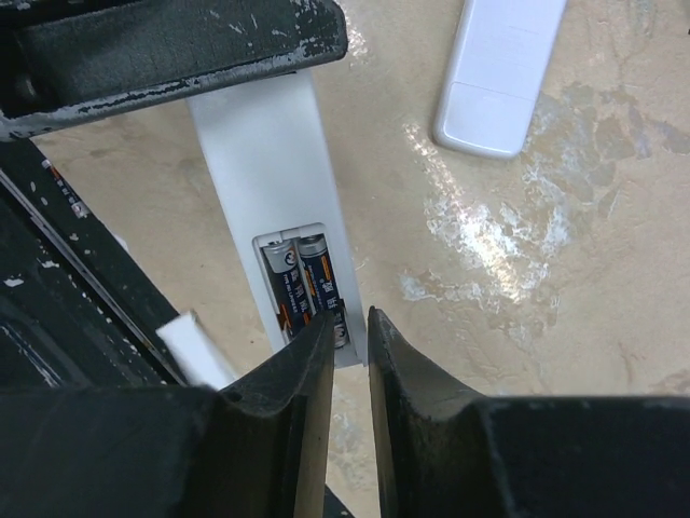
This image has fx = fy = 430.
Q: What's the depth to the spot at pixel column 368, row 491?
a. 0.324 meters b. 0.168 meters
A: a
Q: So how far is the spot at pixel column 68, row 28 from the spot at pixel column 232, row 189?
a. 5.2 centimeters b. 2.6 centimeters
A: a
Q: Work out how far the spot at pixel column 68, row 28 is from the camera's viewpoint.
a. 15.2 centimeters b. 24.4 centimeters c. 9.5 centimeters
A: c
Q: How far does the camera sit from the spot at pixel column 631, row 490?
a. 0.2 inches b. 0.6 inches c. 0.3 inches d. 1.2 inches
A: d
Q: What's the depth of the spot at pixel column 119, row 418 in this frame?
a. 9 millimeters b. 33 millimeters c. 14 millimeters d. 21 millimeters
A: b
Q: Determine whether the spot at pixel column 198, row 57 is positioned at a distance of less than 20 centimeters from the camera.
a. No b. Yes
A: b
